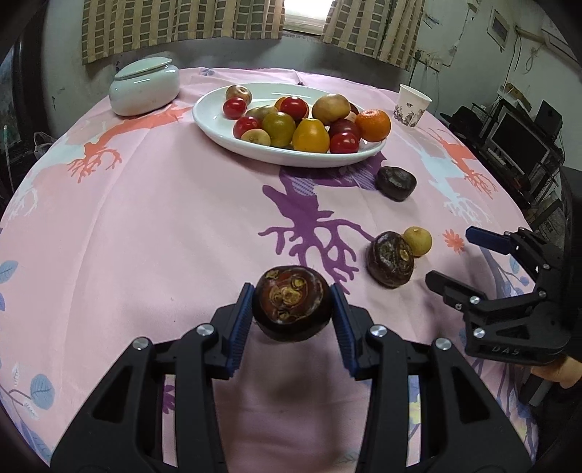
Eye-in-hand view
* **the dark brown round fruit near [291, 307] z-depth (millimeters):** 101
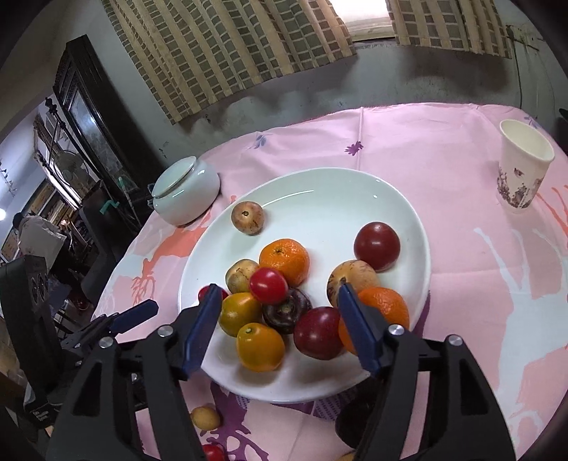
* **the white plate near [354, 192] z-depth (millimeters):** 229
